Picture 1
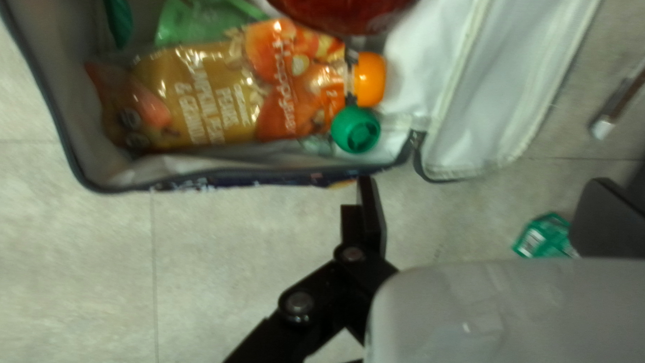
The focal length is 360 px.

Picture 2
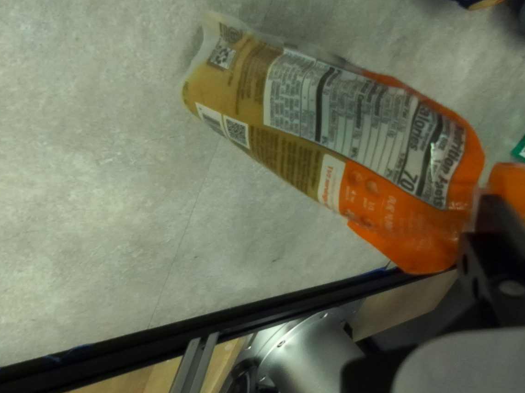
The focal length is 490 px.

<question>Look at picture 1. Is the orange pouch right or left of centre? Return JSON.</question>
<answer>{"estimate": "left"}</answer>
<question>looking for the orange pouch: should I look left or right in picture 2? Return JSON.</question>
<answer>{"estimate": "right"}</answer>
